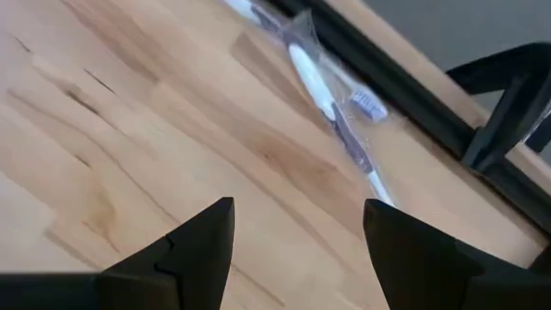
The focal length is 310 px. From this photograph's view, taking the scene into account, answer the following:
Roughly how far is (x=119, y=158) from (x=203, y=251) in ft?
0.63

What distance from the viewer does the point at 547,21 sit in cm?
111.4

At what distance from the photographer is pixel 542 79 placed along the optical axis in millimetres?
202

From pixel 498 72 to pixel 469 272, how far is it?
25.0cm

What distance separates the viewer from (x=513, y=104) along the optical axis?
0.690 ft

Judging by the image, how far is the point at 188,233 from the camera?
3.02 inches

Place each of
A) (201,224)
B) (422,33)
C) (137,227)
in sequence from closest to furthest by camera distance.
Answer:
(201,224), (137,227), (422,33)

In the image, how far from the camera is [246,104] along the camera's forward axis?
23.6 cm

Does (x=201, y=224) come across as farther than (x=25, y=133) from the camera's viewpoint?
No

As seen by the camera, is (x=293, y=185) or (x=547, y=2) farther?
(x=547, y=2)

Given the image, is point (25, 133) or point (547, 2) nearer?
point (25, 133)

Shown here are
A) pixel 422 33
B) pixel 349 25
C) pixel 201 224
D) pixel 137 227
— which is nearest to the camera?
pixel 201 224

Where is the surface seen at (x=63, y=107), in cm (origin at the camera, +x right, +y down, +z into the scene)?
(-16.0, -3.6, 23.1)

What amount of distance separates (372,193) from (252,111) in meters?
0.11

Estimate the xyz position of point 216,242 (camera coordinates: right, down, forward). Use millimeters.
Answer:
(-16, 23, 81)

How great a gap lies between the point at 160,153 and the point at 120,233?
7.0cm

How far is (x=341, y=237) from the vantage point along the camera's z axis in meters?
0.24

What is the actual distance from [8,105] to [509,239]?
0.40 m

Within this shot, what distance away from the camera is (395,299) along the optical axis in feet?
0.28

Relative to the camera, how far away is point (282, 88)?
0.24m

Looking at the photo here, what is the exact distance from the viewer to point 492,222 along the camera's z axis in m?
0.25

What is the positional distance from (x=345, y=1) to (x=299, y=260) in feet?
0.64

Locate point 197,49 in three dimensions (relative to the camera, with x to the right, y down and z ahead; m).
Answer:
(-0.058, -0.078, 0.232)
